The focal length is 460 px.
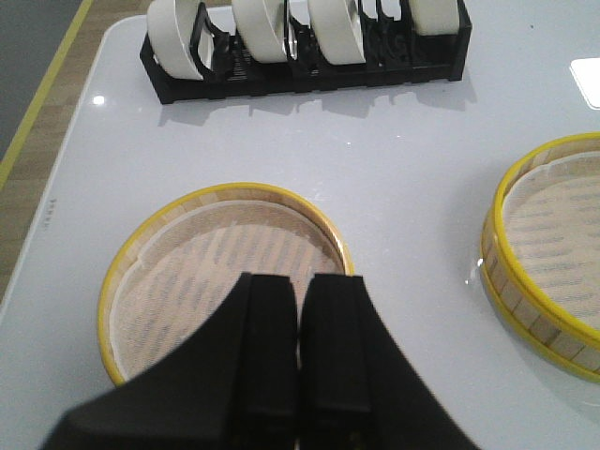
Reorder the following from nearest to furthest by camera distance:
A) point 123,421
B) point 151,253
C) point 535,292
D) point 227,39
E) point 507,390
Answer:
point 123,421 → point 535,292 → point 507,390 → point 151,253 → point 227,39

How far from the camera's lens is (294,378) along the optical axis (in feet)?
0.26

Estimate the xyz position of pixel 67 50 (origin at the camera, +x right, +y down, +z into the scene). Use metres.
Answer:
(-1.162, -0.766, 2.304)

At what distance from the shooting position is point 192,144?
57.9cm

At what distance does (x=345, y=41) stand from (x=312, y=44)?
9.0 cm

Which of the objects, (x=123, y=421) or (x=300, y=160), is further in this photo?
(x=300, y=160)

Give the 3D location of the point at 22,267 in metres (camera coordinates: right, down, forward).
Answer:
(-0.299, 0.068, 0.498)

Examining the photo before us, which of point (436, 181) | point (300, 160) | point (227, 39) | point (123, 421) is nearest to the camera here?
point (123, 421)

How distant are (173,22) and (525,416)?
1.756 ft

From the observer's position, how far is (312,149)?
55.4 cm

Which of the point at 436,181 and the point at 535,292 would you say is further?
the point at 436,181

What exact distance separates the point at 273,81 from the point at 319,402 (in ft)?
1.85

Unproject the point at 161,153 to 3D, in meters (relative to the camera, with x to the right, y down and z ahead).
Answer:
(-0.174, -0.064, 0.576)

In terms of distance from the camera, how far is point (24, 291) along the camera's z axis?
48.1 centimetres

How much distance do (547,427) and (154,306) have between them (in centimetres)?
34.2

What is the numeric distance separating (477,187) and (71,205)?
1.510 feet

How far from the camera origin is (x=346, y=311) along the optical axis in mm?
98

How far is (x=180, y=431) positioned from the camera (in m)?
0.06

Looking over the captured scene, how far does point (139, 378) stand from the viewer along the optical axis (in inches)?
2.87

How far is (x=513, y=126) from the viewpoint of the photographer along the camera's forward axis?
539 millimetres

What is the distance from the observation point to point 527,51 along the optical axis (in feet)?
2.01

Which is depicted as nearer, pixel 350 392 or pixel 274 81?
pixel 350 392

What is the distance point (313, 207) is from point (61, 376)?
278mm
